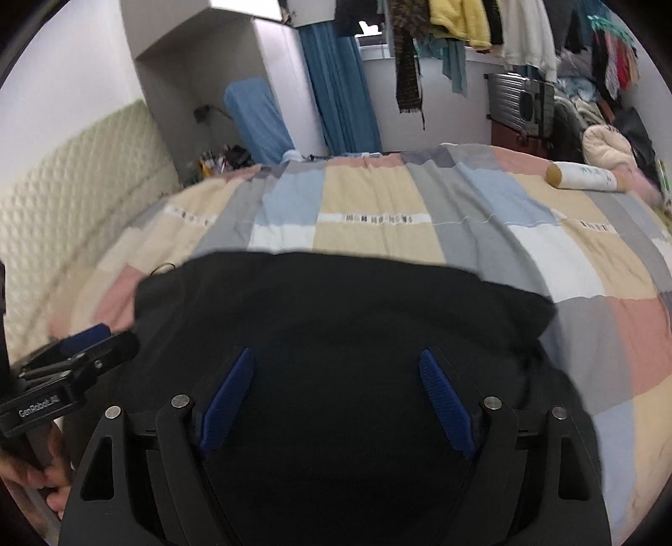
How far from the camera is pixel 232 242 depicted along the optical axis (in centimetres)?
53.4

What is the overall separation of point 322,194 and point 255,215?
168mm

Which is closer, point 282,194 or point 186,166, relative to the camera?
point 282,194

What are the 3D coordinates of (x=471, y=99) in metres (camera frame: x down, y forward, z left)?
(-1.425, 1.437, -1.088)

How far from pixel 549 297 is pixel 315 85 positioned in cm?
193.5

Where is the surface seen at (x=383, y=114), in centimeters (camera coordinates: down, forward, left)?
(-130.0, 169.3, -39.4)

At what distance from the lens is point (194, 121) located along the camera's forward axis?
101.3cm

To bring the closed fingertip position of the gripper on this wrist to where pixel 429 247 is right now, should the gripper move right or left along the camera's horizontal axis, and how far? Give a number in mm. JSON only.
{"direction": "right", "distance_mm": 160}

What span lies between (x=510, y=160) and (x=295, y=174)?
2.145 feet

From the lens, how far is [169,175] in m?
0.887

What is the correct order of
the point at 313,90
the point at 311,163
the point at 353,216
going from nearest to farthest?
the point at 353,216
the point at 311,163
the point at 313,90

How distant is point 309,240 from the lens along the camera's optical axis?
49.7cm

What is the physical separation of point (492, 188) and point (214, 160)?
1237 mm

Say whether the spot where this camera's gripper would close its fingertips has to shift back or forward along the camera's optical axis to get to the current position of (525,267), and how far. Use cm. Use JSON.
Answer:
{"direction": "forward", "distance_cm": 18.4}

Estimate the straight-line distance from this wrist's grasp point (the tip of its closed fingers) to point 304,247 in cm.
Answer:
37.2

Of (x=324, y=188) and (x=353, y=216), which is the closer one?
(x=353, y=216)

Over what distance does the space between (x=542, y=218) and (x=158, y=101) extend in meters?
1.442

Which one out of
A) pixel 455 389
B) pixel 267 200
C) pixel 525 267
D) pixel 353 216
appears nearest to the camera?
pixel 455 389

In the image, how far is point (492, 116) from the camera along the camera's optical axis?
1.419 m

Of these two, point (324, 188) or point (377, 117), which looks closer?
point (324, 188)

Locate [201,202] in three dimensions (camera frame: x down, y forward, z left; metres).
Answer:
(-0.234, 0.677, 0.396)

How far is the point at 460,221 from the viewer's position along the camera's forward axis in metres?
0.426

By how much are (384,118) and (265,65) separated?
3.738 feet

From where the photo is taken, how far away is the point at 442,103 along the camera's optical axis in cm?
153.6

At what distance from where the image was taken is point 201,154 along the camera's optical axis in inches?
44.27

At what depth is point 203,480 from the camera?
0.041m

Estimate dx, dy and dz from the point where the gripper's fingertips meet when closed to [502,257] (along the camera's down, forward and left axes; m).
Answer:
(-0.073, 0.214, -0.267)
